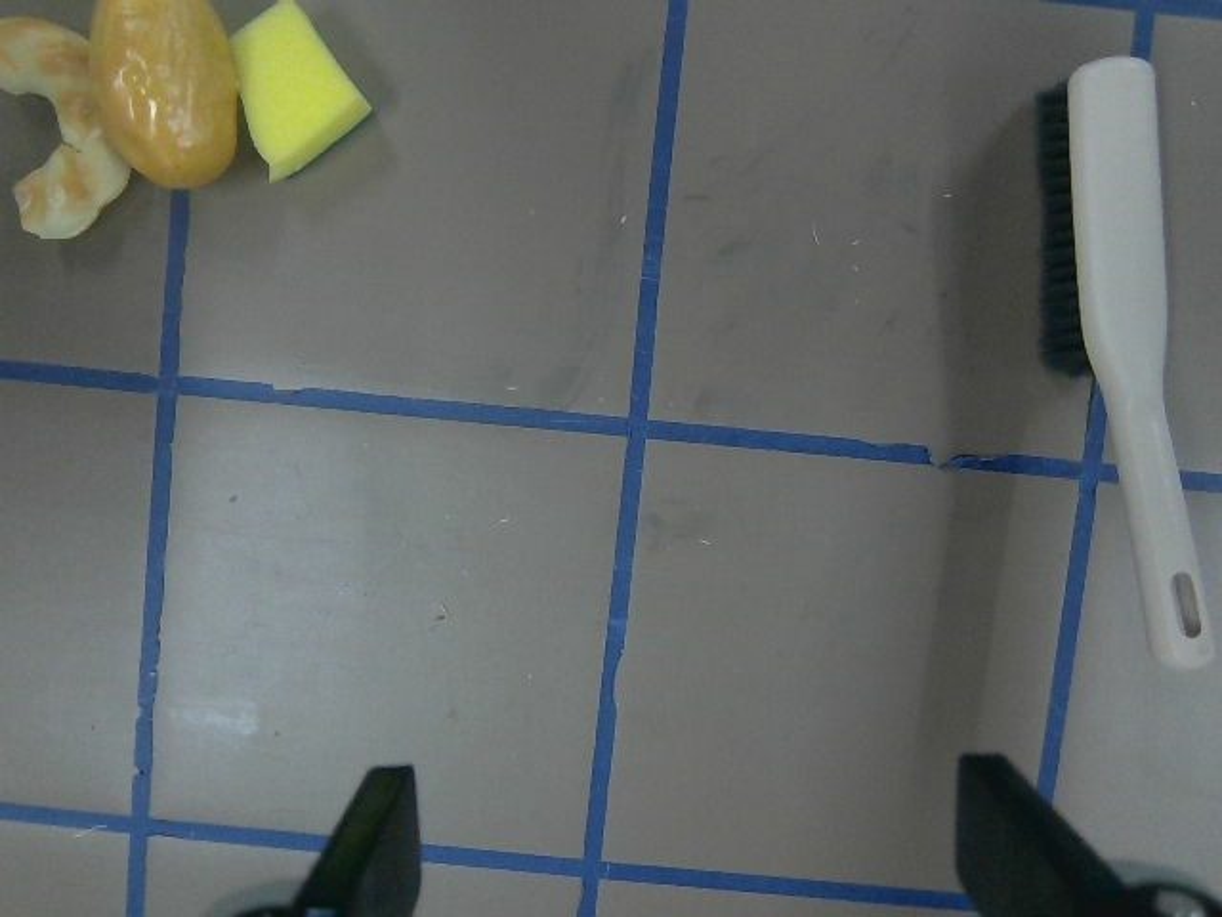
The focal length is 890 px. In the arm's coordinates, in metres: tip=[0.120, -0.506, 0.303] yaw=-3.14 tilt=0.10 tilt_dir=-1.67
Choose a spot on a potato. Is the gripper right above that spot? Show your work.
Potato: at (163, 71)
Where the gripper would land: (638, 569)
Error right in the picture ≈ -0.211 m
Error up in the picture ≈ 0.237 m
Picture right, in the arm's axes = (cos(yaw), sin(yaw)) = (cos(-3.14), sin(-3.14)) = (-1.000, -0.002)
Picture up, in the arm's axes = (-sin(yaw), cos(yaw)) = (0.002, -1.000)
Move = error right × picture right + error up × picture up = -0.211 × (-1.000, -0.002) + 0.237 × (0.002, -1.000) = (0.211, -0.237) m
New position = tip + move = (0.120, -0.506) + (0.211, -0.237) = (0.331, -0.743) m
Distance to move = √(0.211² + (-0.237)²) = 0.317 m
Lined up (within 0.02 m)? 0.317 ≥ 0.02, so no
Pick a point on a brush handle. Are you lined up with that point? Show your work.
Brush handle: at (1114, 104)
Where the gripper would land: (638, 569)
Error right in the picture ≈ 0.217 m
Error up in the picture ≈ 0.213 m
Picture right, in the arm's axes = (cos(yaw), sin(yaw)) = (cos(-3.14), sin(-3.14)) = (-1.000, -0.002)
Picture up, in the arm's axes = (-sin(yaw), cos(yaw)) = (0.002, -1.000)
Move = error right × picture right + error up × picture up = 0.217 × (-1.000, -0.002) + 0.213 × (0.002, -1.000) = (-0.217, -0.213) m
New position = tip + move = (0.120, -0.506) + (-0.217, -0.213) = (-0.097, -0.719) m
Distance to move = √((-0.217)² + (-0.213)²) = 0.304 m
Lined up (within 0.02 m)? 0.304 ≥ 0.02, so no
